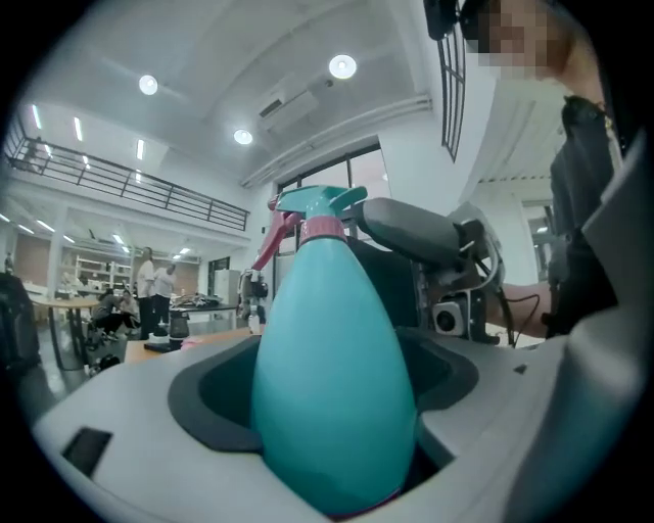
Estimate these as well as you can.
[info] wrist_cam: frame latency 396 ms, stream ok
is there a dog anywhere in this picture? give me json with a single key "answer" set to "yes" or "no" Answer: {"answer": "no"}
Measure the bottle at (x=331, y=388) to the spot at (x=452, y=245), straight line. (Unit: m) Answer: roughly 0.11 m
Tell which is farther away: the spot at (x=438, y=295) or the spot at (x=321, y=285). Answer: I'd go with the spot at (x=438, y=295).
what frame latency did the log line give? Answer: 396 ms
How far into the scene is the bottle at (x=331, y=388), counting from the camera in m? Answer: Around 0.05 m.
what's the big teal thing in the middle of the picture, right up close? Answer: it's a teal spray bottle with a pink trigger.
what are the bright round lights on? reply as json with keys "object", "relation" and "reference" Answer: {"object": "round lights", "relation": "on", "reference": "ceiling"}
